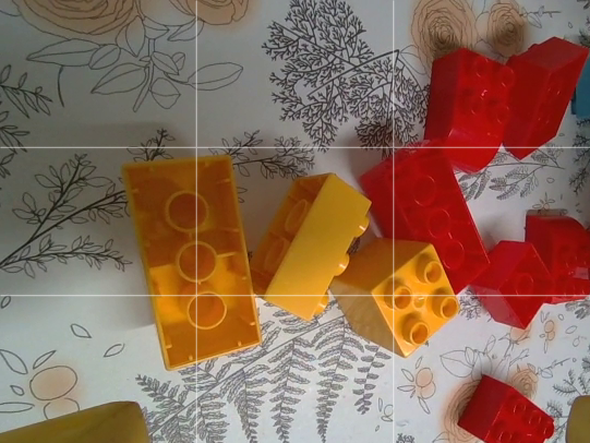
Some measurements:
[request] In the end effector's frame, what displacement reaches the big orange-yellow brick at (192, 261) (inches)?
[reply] left 2.0, up 0.5, forward 2.0
